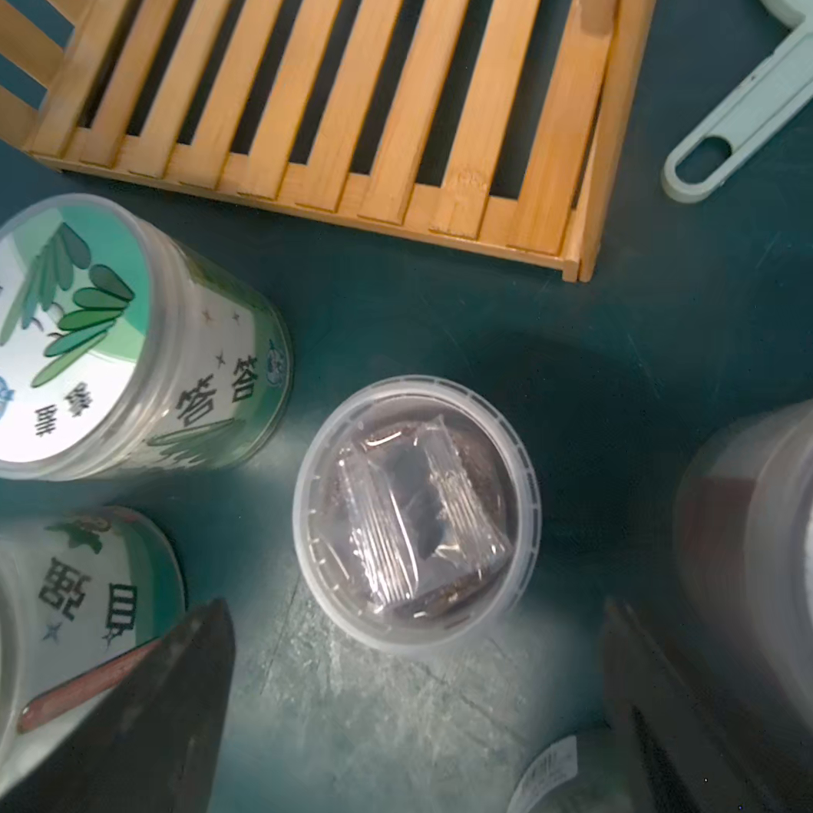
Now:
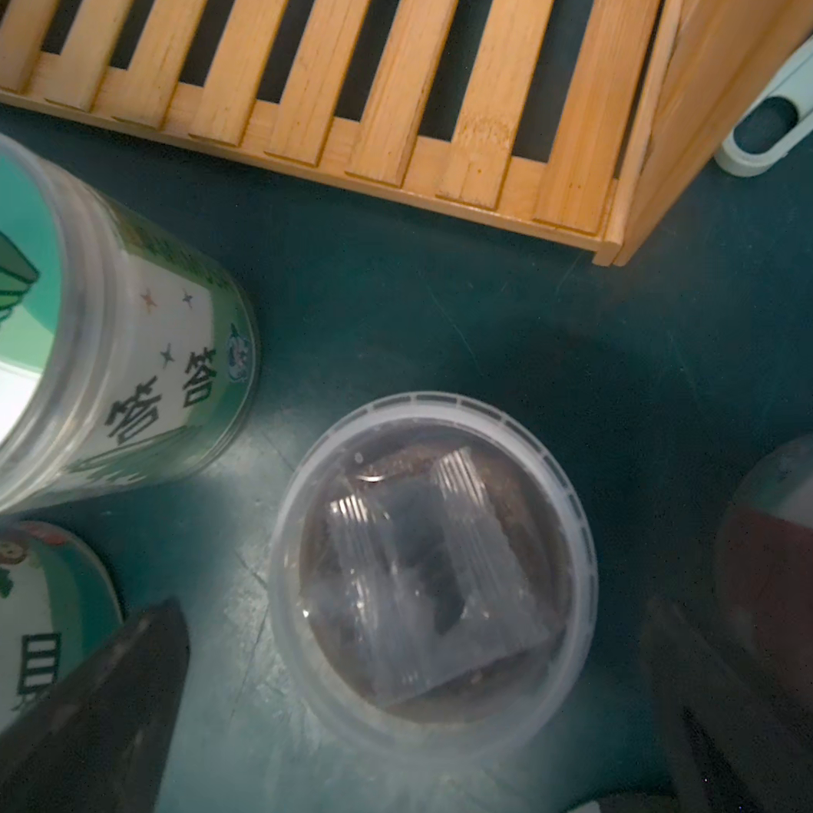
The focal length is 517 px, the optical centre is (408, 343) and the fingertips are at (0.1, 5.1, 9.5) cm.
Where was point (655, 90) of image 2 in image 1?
[601, 139]
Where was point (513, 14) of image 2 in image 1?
[489, 84]
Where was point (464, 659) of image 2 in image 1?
[440, 576]
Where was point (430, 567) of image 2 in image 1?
[414, 507]
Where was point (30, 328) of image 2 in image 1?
[128, 333]
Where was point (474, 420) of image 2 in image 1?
[447, 394]
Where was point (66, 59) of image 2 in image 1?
[144, 139]
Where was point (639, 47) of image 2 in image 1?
[589, 105]
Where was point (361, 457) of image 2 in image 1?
[363, 426]
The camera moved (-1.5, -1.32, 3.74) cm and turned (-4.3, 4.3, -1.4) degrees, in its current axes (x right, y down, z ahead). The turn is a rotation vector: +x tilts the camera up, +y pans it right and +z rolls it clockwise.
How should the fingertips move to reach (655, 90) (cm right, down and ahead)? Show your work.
Match in image 1: (601, 139)
Lens distortion: small
With the camera's turn undone = (601, 139) rotated by (4.3, -4.3, 1.4) degrees = (569, 103)
Disparity in x = 569 - 655 = -86 px
Pixels from centre = 569 - 408 = 161 px
Depth = (focal length * move right - pixels from centre * move ahead) / disparity = (517 * (-1.5) - 161 * 3.74) / (-86) = (-775.5 - 602.14) / (-86) = -1377.64 / (-86) = 16.0 cm
Right of the camera: about 7.6 cm
Down from the camera: about -7.3 cm
Offset = (right, down, depth) - fingertips = (7.6, -7.3, 16.0) - (0.1, 5.1, 9.5) = (7.5, -12.4, 6.5) cm
If I closed now, would that point be between the fingertips? no
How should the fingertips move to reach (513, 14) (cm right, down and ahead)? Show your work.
Match in image 1: (489, 84)
Lens distortion: small
With the camera's turn undone = (489, 84) rotated by (4.3, -4.3, 1.4) degrees = (459, 38)
Disparity in x = 459 - 513 = -54 px
Pixels from centre = 459 - 408 = 51 px
Depth = (focal length * move right - pixels from centre * move ahead) / disparity = (517 * (-1.5) - 51 * 3.74) / (-54) = (-775.5 - 190.74) / (-54) = -966.24 / (-54) = 17.9 cm
Right of the camera: about 3.6 cm
Down from the camera: about -10.6 cm
Offset = (right, down, depth) - fingertips = (3.6, -10.6, 17.9) - (0.1, 5.1, 9.5) = (3.5, -15.7, 8.4) cm
If I closed now, would that point be between the fingertips? no
